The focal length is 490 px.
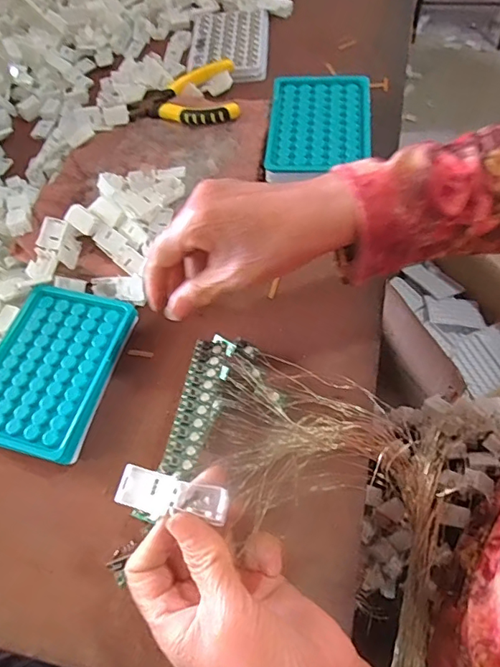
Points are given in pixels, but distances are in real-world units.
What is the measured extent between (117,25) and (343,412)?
578mm

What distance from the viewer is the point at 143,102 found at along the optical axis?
53.5 centimetres

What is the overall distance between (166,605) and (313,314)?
0.24m

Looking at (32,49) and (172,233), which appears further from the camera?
(32,49)

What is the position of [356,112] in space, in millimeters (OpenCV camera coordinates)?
(104, -216, 478)

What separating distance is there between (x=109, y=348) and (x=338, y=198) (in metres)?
0.21

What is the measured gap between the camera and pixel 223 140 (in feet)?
1.63

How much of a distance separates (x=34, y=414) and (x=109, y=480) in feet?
0.24

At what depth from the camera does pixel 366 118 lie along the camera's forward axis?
0.48 metres

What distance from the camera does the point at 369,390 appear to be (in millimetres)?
357

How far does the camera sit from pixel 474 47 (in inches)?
62.71

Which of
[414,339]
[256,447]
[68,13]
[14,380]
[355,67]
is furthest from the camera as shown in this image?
[414,339]

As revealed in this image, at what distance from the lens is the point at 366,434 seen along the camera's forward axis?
0.34 metres

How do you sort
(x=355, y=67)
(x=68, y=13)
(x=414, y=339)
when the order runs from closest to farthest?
(x=355, y=67) → (x=68, y=13) → (x=414, y=339)

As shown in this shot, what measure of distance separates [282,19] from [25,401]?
544 millimetres

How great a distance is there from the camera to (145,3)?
24.50 inches

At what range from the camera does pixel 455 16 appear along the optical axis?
1635 millimetres

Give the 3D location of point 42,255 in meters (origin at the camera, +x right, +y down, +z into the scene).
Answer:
(-0.181, -0.068, 0.427)

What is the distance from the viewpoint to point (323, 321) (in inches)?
15.57

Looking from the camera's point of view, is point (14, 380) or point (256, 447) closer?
point (256, 447)

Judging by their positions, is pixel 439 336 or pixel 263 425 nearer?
pixel 263 425

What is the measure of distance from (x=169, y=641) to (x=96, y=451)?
16.4cm

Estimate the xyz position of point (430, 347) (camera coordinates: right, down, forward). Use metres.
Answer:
(0.307, 0.024, 0.831)
